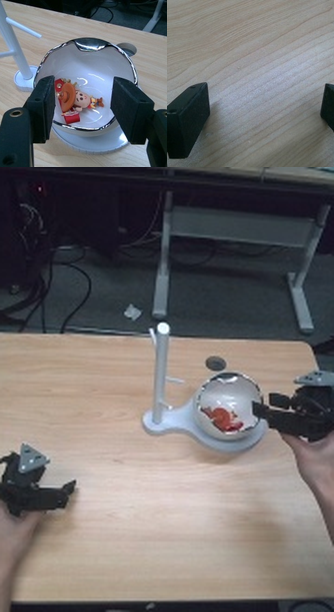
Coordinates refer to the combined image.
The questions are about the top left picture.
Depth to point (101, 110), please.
9.4 in

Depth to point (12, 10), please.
20.0 in

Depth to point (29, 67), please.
11.4 in

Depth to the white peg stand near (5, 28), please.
8.3 in

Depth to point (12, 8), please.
20.4 in

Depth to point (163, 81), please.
11.7 in

